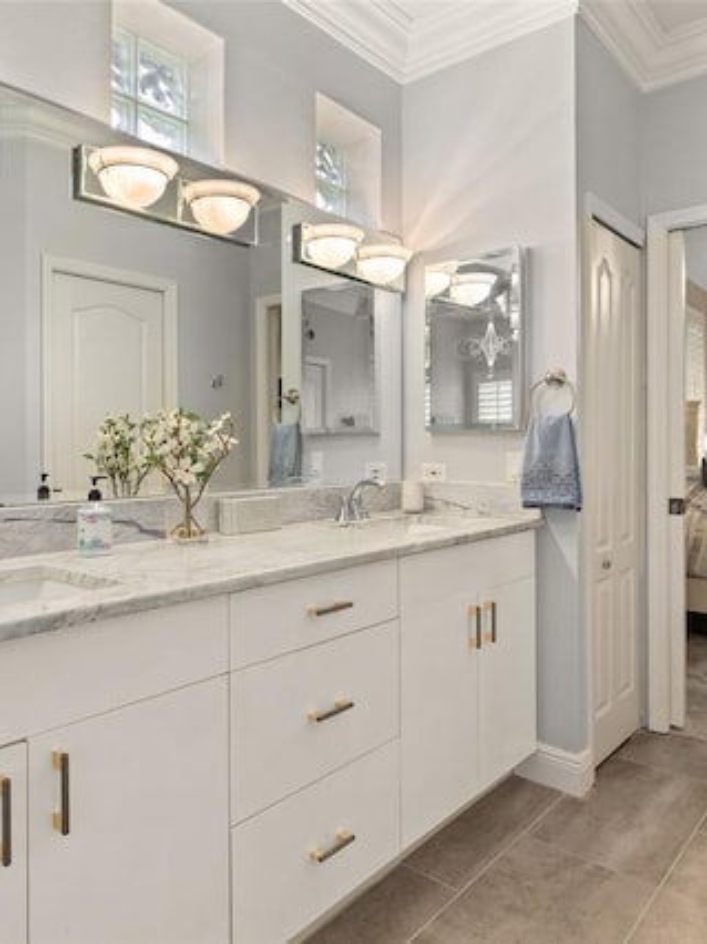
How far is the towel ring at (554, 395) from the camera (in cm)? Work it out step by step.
Endpoints: (528, 399), (576, 399)
Actual span ≈ 16.4 cm
Span in pixels = 576 − 528 = 48 px
Focal length ≈ 730 px
Depth = focal length × actual span ÷ span in pixels = 730 × 16.4 ÷ 48 = 249.4 cm
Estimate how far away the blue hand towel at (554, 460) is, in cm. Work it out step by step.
Endpoints: (551, 413), (551, 508)
Actual span ≈ 31.6 cm
Span in pixels = 508 − 413 = 95 px
Depth = focal length × actual span ÷ span in pixels = 730 × 31.6 ÷ 95 = 242.8 cm
